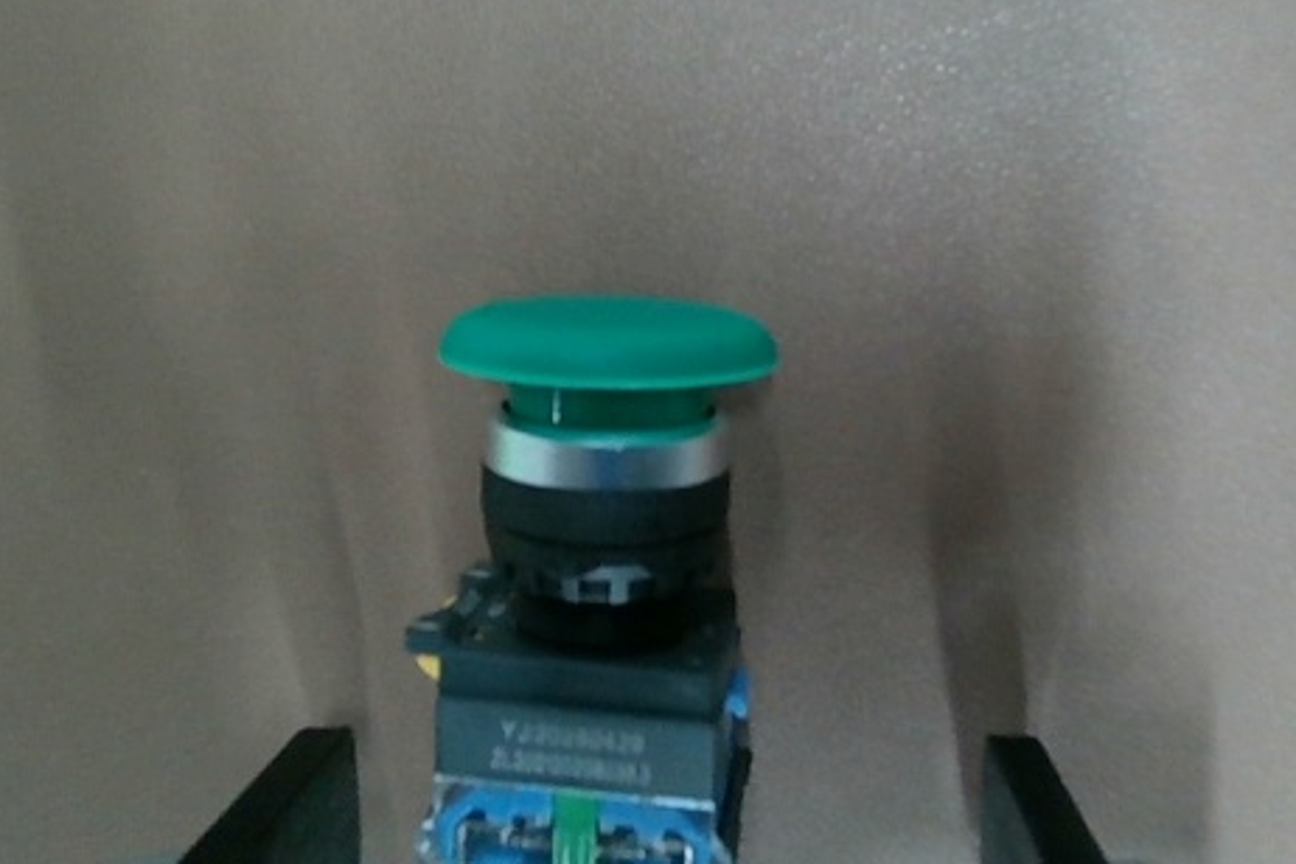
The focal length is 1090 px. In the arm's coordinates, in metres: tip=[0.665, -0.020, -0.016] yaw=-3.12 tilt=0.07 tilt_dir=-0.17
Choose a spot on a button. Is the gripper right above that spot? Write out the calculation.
Button: at (593, 646)
Spot straight below the gripper: (681, 764)
Error right in the picture: about -0.004 m
Error up in the picture: about 0.032 m
Picture right, in the arm's axes = (cos(yaw), sin(yaw)) = (cos(-3.12), sin(-3.12)) = (-1.000, -0.022)
Picture up, in the arm's axes = (-sin(yaw), cos(yaw)) = (0.022, -1.000)
Move = error right * picture right + error up * picture up = -0.004 * (-1.000, -0.022) + 0.032 * (0.022, -1.000) = (0.005, -0.032) m
Goal = tip + move = (0.665, -0.020) + (0.005, -0.032) = (0.670, -0.052) m
Length of the move = sqrt(0.005^2 + (-0.032)^2) = 0.032 m
Lined up (within 0.02 m)? 0.032 >= 0.02, so no
